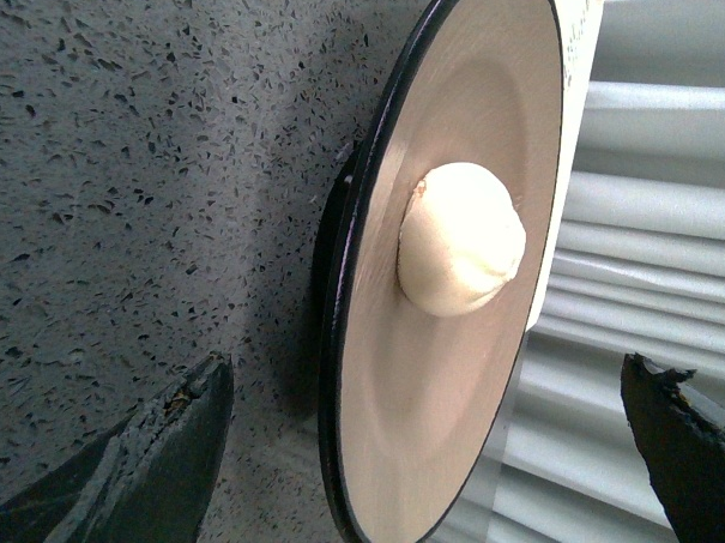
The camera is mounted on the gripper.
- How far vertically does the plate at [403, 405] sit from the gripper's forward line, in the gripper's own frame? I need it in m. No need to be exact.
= 0.09 down
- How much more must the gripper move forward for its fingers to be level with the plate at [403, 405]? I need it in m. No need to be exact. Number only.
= 0.07
